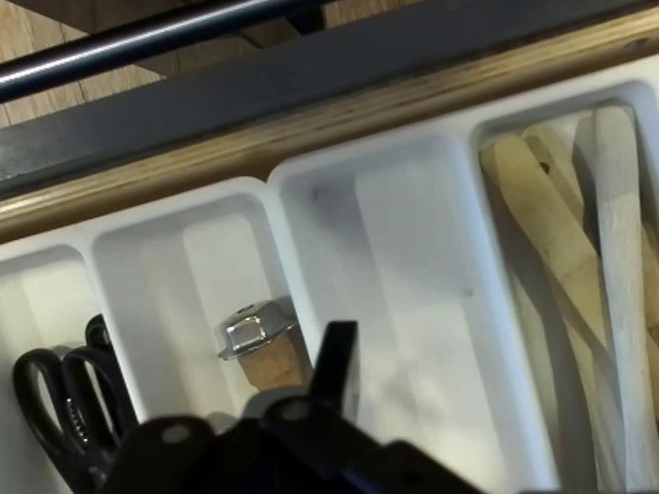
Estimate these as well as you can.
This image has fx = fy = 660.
1. What distance is point (336, 347) from the camera at?
13.9 centimetres.
2. What is the distance between the camera and point (96, 462)?
36.8 centimetres.
3. Does point (374, 327) sit beyond the 20 centimetres mark from the camera? (Y/N)
Y.
4. how far is point (420, 21) from point (336, 347) in real life
15.0 centimetres.
